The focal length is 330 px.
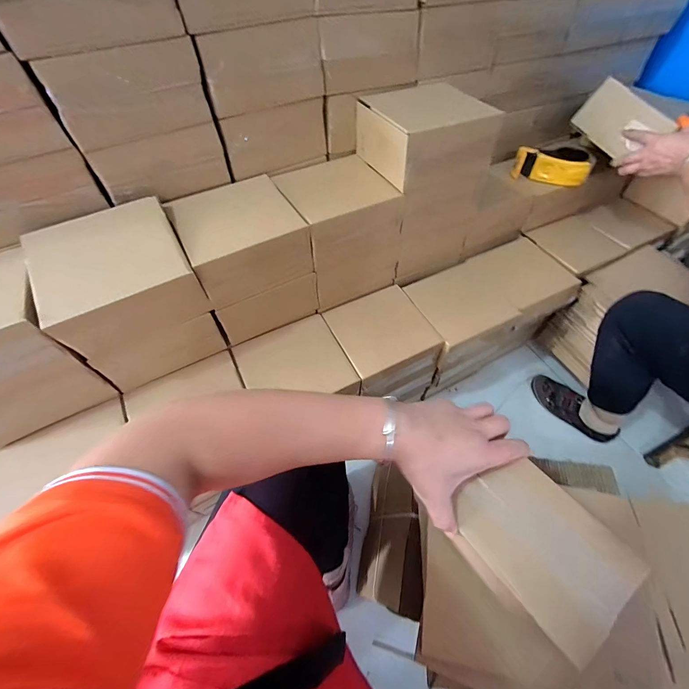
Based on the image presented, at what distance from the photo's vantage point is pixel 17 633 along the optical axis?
13.4 cm

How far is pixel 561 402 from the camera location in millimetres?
902

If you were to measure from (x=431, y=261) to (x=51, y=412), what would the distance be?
809mm

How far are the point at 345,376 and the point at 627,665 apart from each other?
537mm

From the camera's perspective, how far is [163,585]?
19.5cm

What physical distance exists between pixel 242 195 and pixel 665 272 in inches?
38.56

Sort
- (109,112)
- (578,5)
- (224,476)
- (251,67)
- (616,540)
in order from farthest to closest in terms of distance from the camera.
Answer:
1. (578,5)
2. (251,67)
3. (109,112)
4. (616,540)
5. (224,476)

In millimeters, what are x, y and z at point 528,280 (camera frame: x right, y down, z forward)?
(436, -153, 763)

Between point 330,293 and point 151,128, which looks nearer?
point 151,128

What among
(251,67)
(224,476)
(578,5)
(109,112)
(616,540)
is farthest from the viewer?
(578,5)

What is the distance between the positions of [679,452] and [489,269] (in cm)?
67.4

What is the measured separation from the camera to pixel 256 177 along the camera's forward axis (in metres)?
0.638

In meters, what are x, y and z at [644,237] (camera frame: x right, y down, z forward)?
(0.851, -0.307, 0.905)

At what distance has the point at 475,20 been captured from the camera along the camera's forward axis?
1.952ft

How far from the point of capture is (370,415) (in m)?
0.298

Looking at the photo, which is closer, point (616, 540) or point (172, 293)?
point (616, 540)

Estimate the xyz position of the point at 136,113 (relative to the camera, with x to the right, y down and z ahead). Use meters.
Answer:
(-0.309, -0.344, 0.481)

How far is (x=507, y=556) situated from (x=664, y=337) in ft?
1.861

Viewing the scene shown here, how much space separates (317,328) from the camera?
70.4cm

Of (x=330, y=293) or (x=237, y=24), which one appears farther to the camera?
(x=330, y=293)

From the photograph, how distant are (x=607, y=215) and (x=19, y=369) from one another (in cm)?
137.9

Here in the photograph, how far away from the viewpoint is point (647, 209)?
2.992ft

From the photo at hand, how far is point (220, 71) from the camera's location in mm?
495
